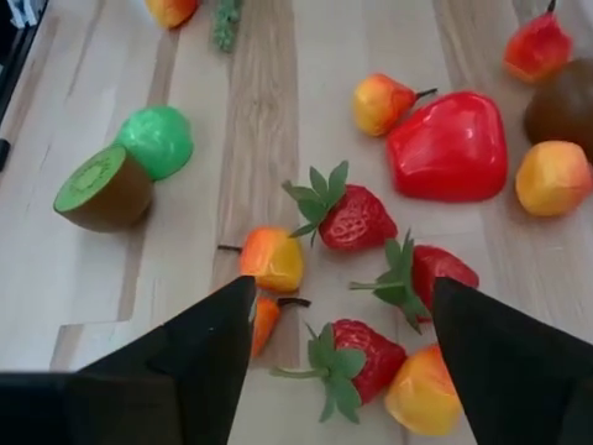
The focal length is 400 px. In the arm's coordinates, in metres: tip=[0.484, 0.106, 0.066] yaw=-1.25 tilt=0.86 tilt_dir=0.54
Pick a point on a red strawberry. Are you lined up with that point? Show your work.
Red strawberry: pixel (357, 360)
Where the gripper would land if lowered vertically: (366, 330)
Gap right in the picture: about -0.004 m
Gap up in the picture: about -0.011 m
Picture right, in the arm's axes = (cos(yaw), sin(yaw)) = (cos(-1.25), sin(-1.25)) = (0.315, -0.949)
Picture up, in the arm's axes = (-sin(yaw), cos(yaw)) = (0.949, 0.315)
Move = gap right * picture right + gap up * picture up = -0.004 * (0.315, -0.949) + (-0.011) * (0.949, 0.315) = (-0.012, 0.000) m
New position = tip + move = (0.484, 0.106) + (-0.012, 0.000) = (0.472, 0.106) m
Length of the move = sqrt((-0.012)^2 + 0.000^2) = 0.012 m
Lined up (within 0.02 m)? 0.012 < 0.02, so yes
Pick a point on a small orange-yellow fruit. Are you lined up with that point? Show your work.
Small orange-yellow fruit: pixel (557, 181)
Where the gripper would land if lowered vertically: (366, 330)
Gap right in the picture: about 0.079 m
Gap up in the picture: about 0.055 m
Picture right, in the arm's axes = (cos(yaw), sin(yaw)) = (cos(-1.25), sin(-1.25)) = (0.315, -0.949)
Picture up, in the arm's axes = (-sin(yaw), cos(yaw)) = (0.949, 0.315)
Move = gap right * picture right + gap up * picture up = 0.079 * (0.315, -0.949) + 0.055 * (0.949, 0.315) = (0.077, -0.058) m
New position = tip + move = (0.484, 0.106) + (0.077, -0.058) = (0.561, 0.048) m
Length of the move = sqrt(0.077^2 + (-0.058)^2) = 0.096 m
Lined up (within 0.02 m)? 0.096 >= 0.02, so no
